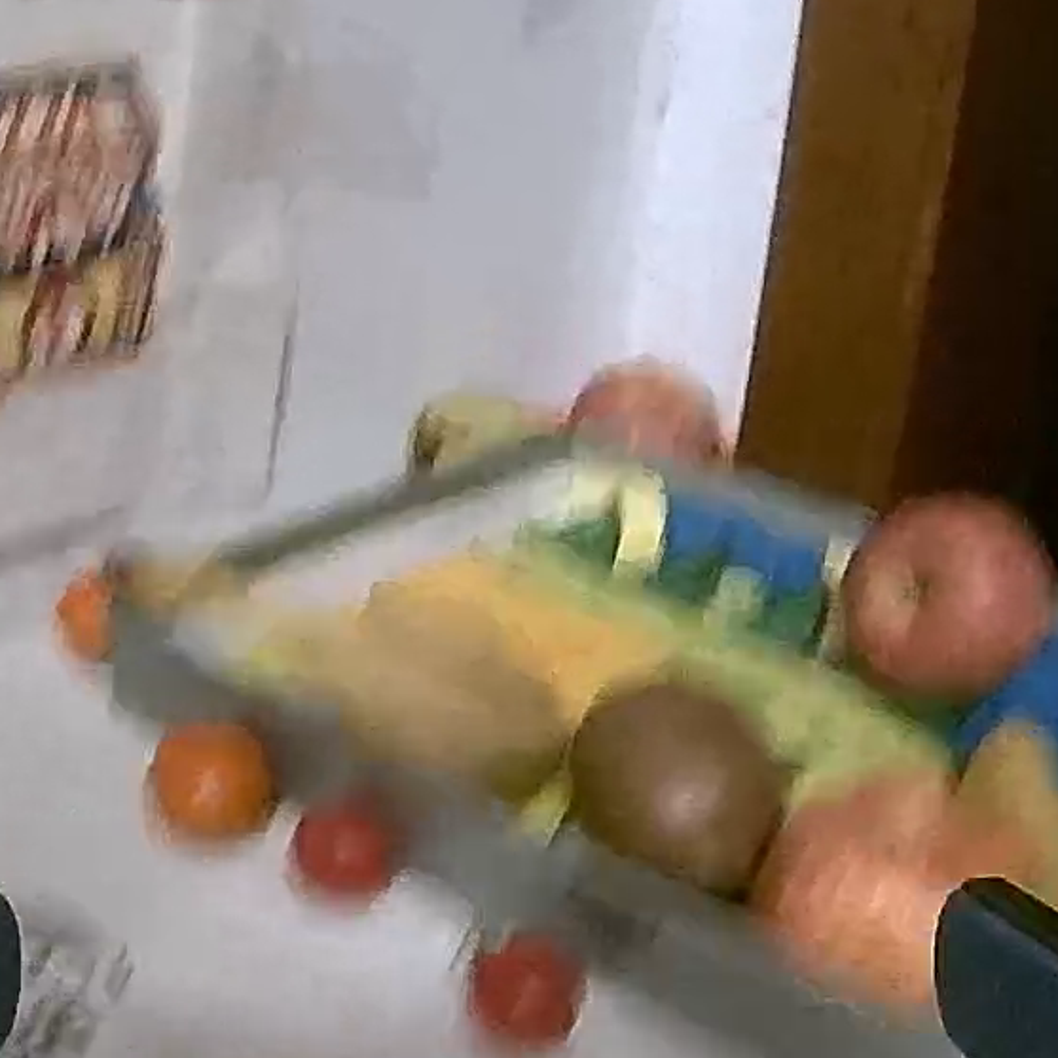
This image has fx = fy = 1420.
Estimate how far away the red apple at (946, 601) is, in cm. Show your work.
Physical size ≈ 6.9 cm
Edge pixels: (946, 495), (946, 698)
Apparent size = 698 − 495 = 203 px
Depth = focal length × physical size / apparent size = 1420 × 6.9 / 203 = 48.3 cm
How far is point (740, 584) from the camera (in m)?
0.542
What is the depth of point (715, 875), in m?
0.339
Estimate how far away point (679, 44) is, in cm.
62.4
